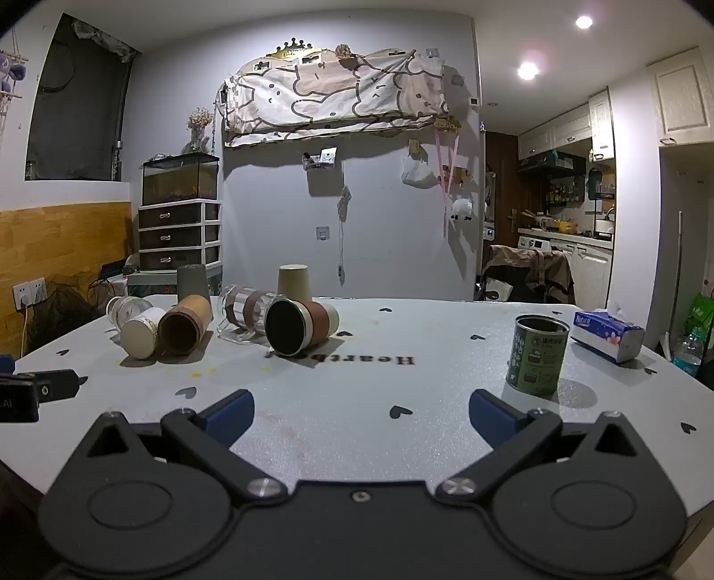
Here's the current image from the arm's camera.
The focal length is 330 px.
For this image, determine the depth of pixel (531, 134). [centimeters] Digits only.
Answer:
267.0
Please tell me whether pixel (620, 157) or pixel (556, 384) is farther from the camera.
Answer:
pixel (620, 157)
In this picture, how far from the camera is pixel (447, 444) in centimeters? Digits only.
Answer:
28.3
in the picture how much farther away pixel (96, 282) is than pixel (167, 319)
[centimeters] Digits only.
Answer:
63.8
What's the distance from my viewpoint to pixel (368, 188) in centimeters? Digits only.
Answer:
128.8
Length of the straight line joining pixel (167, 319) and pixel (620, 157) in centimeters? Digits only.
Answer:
230.0
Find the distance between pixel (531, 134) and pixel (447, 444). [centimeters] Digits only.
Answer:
342.5
